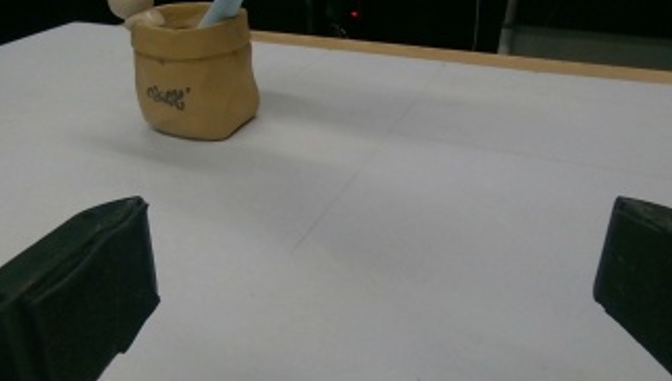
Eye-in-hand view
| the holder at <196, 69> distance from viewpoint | 11.2 inches. |
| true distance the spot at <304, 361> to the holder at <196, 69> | 7.8 inches. |
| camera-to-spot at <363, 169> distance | 10.8 inches. |
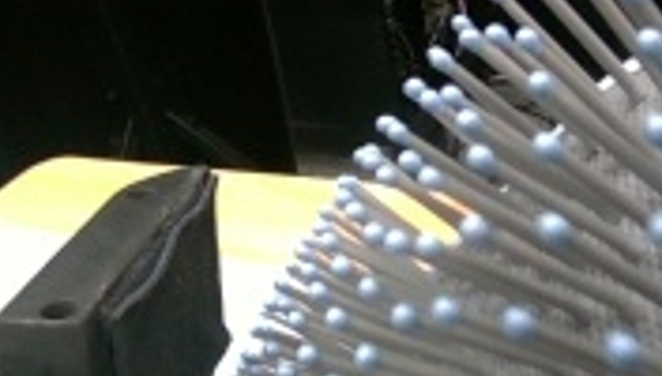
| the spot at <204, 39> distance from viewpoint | 57.7 inches. |
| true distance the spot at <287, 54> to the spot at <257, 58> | 2.0 inches. |
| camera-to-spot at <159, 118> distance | 60.8 inches. |
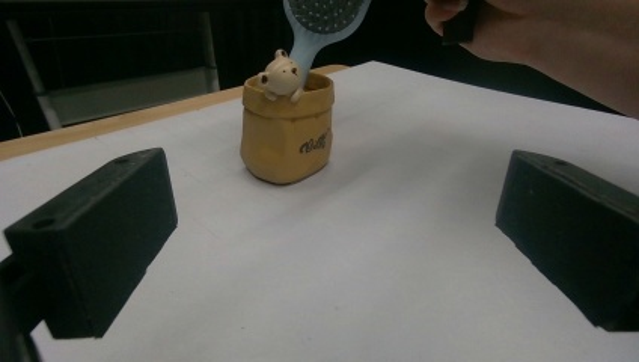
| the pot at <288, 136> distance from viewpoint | 10.1 inches. |
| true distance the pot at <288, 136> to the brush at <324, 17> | 3.9 inches. |
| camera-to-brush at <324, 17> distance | 10.1 inches. |
